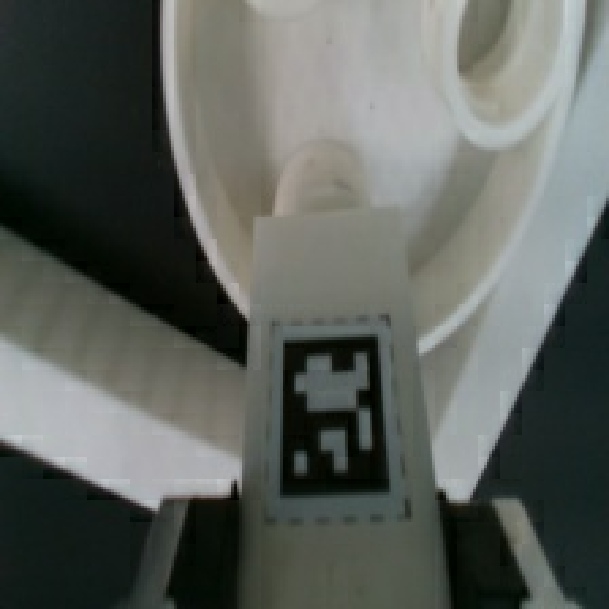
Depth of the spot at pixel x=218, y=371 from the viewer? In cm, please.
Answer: 15.3
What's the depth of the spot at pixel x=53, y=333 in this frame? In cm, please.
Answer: 12.6
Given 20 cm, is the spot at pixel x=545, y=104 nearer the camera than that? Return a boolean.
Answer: True
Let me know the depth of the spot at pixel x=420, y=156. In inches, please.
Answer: 5.4
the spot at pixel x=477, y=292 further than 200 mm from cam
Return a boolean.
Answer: False
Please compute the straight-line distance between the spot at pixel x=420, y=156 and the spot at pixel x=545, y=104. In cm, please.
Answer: 3.6
